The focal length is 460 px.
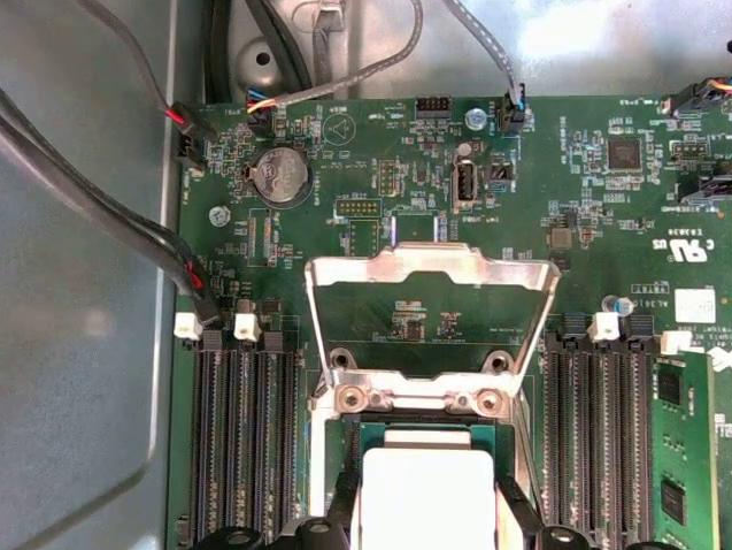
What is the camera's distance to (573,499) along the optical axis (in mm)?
151

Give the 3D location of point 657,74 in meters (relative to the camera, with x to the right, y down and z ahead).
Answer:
(0.114, -0.078, 0.177)

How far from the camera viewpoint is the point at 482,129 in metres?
0.16

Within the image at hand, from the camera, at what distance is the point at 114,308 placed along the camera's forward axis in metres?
0.14

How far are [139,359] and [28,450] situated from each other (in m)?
0.05

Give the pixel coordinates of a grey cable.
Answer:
(490, 43)

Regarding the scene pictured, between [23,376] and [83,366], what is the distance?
0.02 meters

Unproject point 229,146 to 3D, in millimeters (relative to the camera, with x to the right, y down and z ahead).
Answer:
(-50, -47, 167)

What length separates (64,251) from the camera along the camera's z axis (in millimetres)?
119

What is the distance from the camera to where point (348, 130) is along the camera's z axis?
16.4 centimetres

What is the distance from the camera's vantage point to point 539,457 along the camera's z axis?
6.05 inches

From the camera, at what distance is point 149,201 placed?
154 mm

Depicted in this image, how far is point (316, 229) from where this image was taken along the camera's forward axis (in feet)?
0.53

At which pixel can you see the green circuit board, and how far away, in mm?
(343,170), 163 mm

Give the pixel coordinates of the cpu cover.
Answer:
[429, 266]

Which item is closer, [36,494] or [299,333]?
[36,494]

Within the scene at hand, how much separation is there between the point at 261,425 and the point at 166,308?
0.05 metres

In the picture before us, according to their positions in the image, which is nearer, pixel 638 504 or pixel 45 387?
pixel 45 387

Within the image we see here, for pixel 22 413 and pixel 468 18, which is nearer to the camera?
pixel 22 413
